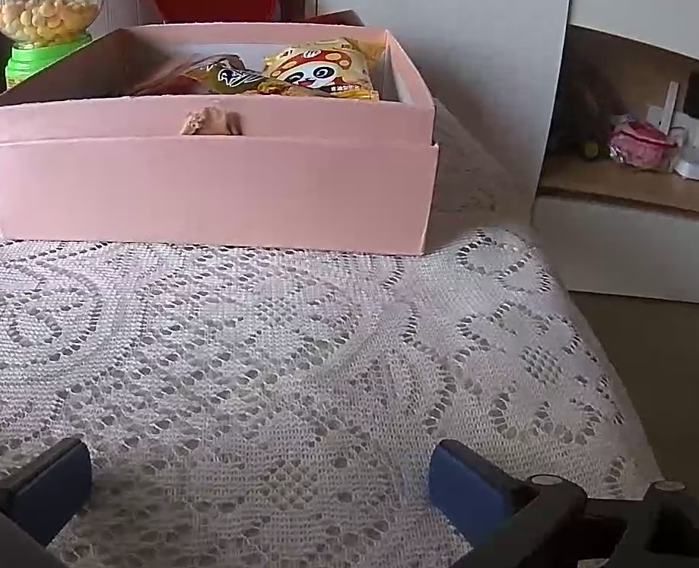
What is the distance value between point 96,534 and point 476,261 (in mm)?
183

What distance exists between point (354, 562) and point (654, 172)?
1.319 meters

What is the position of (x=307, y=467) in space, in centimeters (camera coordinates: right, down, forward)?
(-1.1, 5.0, 15.1)

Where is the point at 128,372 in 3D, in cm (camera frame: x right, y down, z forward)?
(-7.1, 2.8, 17.2)

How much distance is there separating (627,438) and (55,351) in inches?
7.74

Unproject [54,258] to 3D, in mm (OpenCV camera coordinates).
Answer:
(-127, -12, 223)

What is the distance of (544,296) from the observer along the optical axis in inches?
8.82

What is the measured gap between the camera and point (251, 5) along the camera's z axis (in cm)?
75.1

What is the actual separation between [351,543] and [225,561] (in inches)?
1.26

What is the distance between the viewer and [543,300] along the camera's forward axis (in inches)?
8.70

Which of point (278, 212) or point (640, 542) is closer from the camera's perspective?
point (640, 542)

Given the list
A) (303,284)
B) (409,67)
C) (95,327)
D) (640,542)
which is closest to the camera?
(640,542)

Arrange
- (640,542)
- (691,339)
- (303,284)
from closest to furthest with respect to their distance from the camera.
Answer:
(640,542)
(303,284)
(691,339)

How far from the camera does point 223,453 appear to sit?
15.1 cm

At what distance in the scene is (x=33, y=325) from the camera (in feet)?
0.606

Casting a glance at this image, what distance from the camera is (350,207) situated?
22.9cm

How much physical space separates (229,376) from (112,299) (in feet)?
0.204

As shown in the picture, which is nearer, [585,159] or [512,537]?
[512,537]

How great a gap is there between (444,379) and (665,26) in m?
1.028

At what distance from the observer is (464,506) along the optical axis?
0.111m

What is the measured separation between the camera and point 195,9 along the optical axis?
2.312ft

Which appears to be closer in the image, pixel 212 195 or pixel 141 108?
pixel 141 108

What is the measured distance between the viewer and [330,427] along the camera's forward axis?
16.3cm
